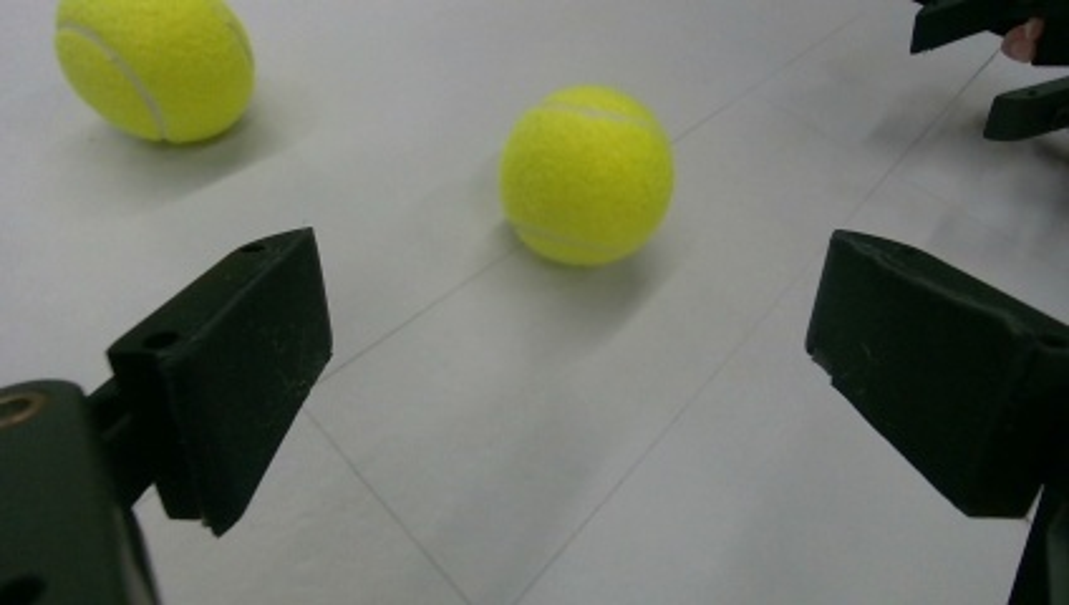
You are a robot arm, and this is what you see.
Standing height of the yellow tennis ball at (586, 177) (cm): 6.1
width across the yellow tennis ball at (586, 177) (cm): 6.3
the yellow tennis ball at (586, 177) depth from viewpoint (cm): 18.5
